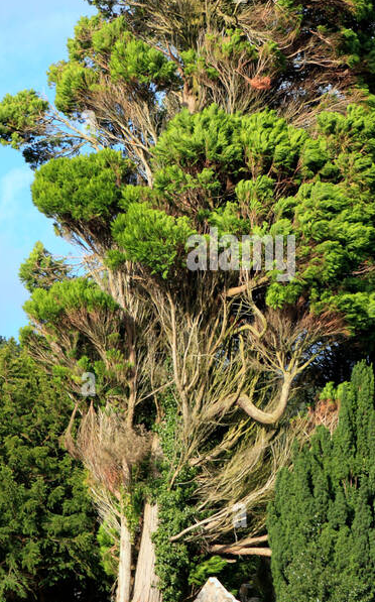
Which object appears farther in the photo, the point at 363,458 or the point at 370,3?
the point at 370,3

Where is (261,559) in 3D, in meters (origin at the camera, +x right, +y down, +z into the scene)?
(1.57, 5.47, 23.93)

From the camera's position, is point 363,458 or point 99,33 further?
point 99,33

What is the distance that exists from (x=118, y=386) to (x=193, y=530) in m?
3.25

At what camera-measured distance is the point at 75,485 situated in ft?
79.2

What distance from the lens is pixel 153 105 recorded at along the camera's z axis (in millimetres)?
24658

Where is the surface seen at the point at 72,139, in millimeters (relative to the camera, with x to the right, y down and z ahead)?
(-2548, -3572, 25229)

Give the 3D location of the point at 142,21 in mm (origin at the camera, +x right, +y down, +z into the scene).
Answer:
(-994, -6226, 25328)

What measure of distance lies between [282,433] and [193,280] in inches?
139

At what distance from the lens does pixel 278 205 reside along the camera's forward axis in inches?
853

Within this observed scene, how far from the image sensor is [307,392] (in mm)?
24528

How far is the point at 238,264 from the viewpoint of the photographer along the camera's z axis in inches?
851

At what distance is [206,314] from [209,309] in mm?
135

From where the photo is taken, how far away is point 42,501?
2419cm

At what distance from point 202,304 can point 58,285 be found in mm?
2859

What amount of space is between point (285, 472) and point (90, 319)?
16.3 ft

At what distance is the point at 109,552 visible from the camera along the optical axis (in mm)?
23208

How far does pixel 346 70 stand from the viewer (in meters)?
24.1

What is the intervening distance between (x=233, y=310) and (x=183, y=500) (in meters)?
3.97

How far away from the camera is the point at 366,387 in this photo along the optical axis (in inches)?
828
